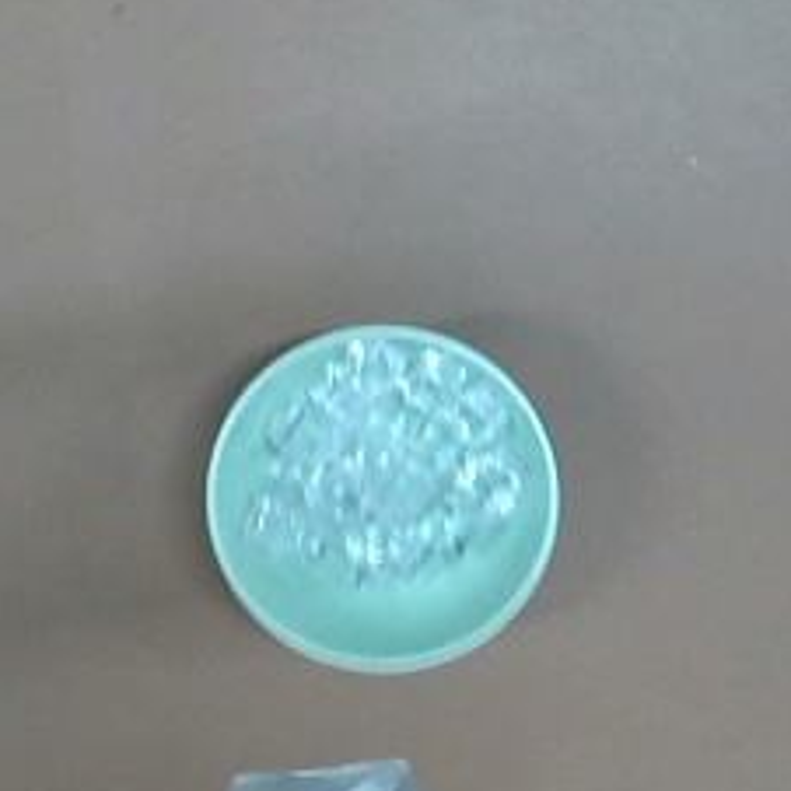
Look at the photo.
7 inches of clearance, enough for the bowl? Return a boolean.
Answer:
True
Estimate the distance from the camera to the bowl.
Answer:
Depth: 21.1 inches.
